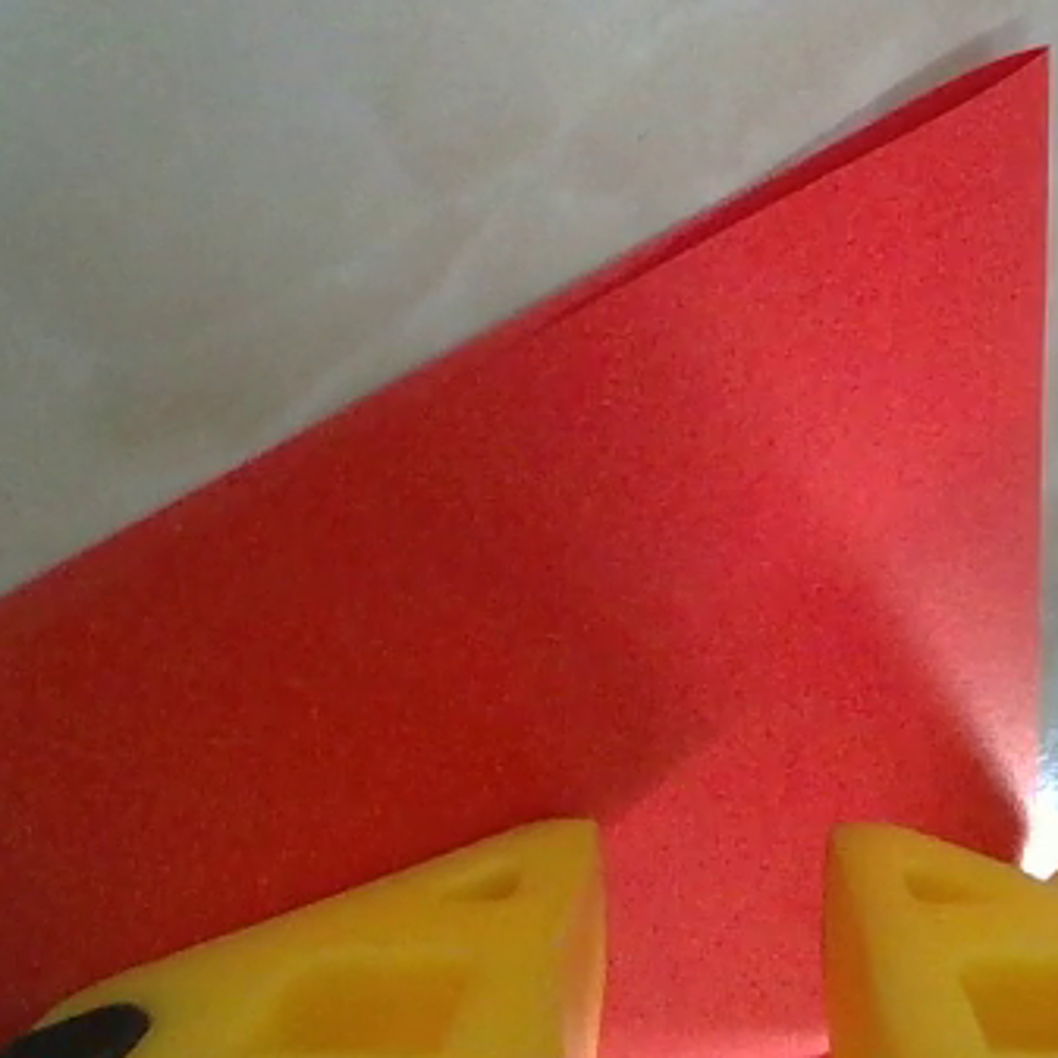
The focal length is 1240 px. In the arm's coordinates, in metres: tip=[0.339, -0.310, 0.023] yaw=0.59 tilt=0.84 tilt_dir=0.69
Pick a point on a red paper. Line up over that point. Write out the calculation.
Red paper: pixel (670, 563)
Spot straight below the gripper: (639, 836)
Gap right in the image ≈ 0.003 m
Gap up in the image ≈ 0.023 m
Image right, in the arm's axes = (cos(yaw), sin(yaw)) = (cos(0.59), sin(0.59)) = (0.831, 0.556)
Image up, in the arm's axes = (-sin(yaw), cos(yaw)) = (-0.556, 0.831)
Move = gap right · image right + gap up · image up = 0.003 · (0.831, 0.556) + 0.023 · (-0.556, 0.831) = (-0.010, 0.021) m
New position = tip + move = (0.339, -0.310) + (-0.010, 0.021) = (0.329, -0.289) m
Length of the move = √((-0.010)² + 0.021²) = 0.023 m
Already lined up (within 0.02 m)? 0.023 ≥ 0.02, so no
